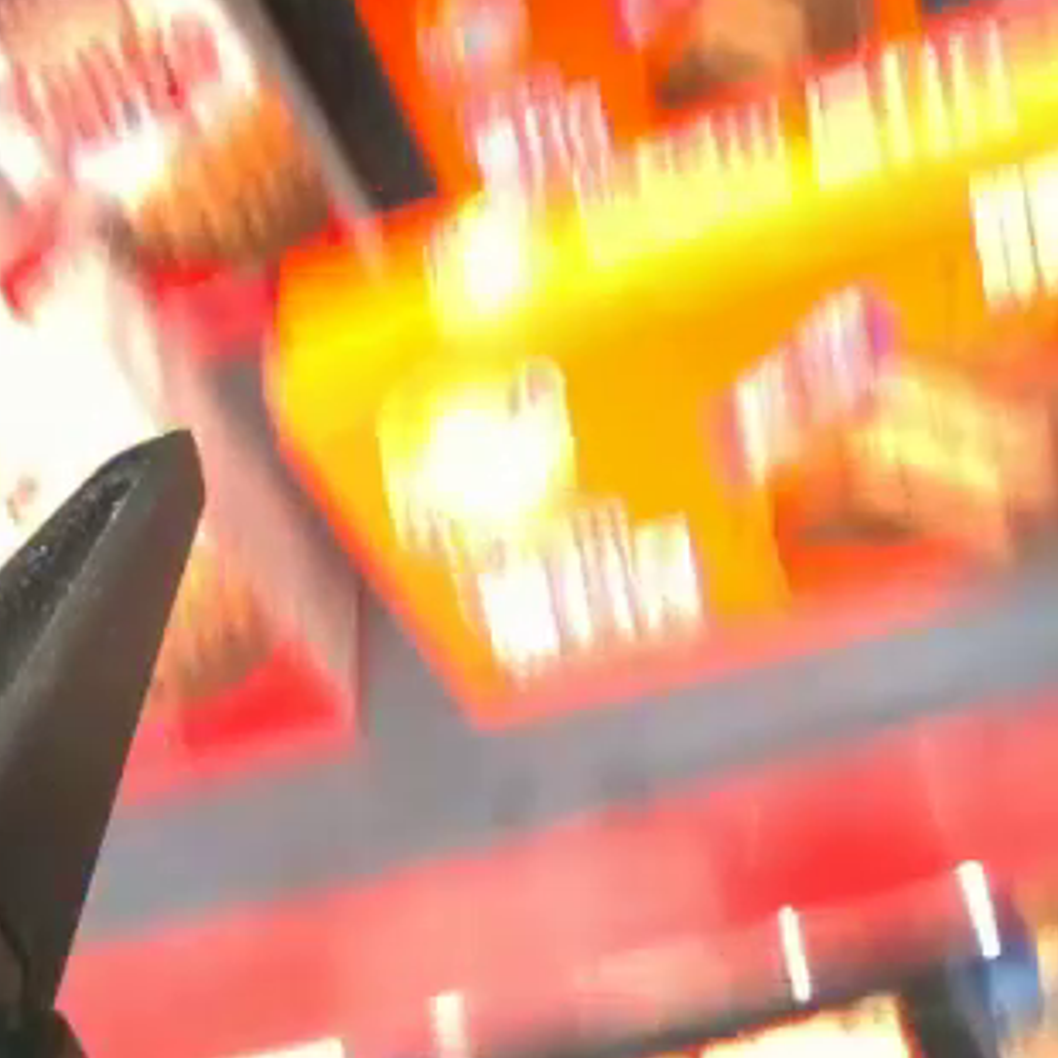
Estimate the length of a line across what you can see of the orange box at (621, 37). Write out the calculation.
True span ≈ 17.7 cm
Edges: (384, 62), (914, 8)
Span in the image = √((914 − 384)² + (62 − 8)²) = 533 px
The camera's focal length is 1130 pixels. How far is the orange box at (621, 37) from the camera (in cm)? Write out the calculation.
Depth = focal length × true span / span in the image = 1130 × 17.7 / 533 = 37.5 cm
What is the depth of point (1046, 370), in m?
0.203
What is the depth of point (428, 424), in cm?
20.5
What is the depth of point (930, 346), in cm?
19.9
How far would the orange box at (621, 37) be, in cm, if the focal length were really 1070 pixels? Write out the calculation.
Depth = focal length × true span / span in the image = 1070 × 17.7 / 533 = 35.5 cm
